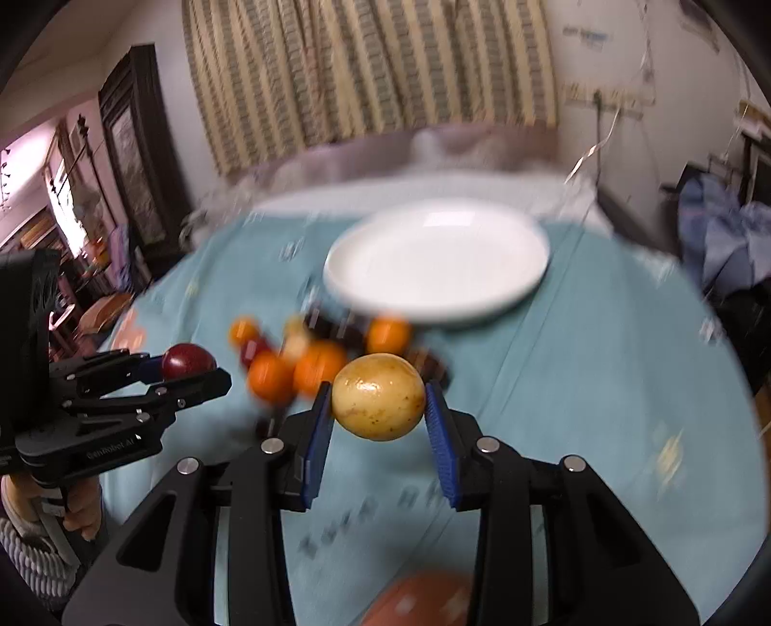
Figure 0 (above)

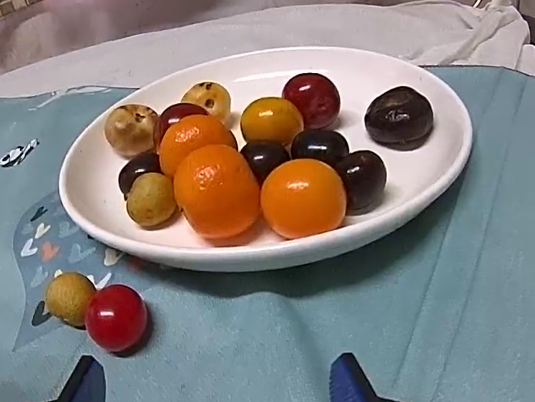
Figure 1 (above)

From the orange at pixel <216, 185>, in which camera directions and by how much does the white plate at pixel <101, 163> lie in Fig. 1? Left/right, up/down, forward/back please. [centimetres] 8.1 cm to the left; 3.2 cm up; 9.8 cm forward
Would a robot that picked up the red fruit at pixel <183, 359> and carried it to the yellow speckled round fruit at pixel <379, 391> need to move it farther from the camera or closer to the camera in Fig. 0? closer
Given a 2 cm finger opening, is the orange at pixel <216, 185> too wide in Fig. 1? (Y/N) Y
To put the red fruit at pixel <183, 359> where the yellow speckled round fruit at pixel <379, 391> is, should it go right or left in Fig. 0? right
